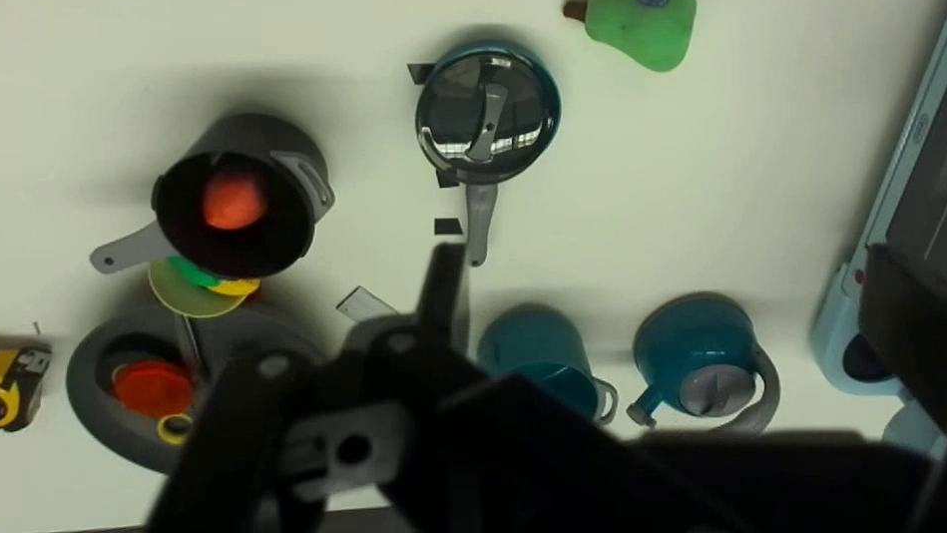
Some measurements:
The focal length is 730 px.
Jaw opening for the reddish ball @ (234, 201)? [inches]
Approximately 1.9 in.
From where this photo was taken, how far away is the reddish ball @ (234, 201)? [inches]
I'd say 22.9 in.
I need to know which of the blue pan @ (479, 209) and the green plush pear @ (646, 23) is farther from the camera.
The blue pan, it's more distant.
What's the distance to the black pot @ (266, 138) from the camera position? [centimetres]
That's 54.8 cm.
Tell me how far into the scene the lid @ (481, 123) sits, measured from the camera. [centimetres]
The camera is 58.8 cm from the lid @ (481, 123).
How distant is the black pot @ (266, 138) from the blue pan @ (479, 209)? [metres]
About 0.185 m.
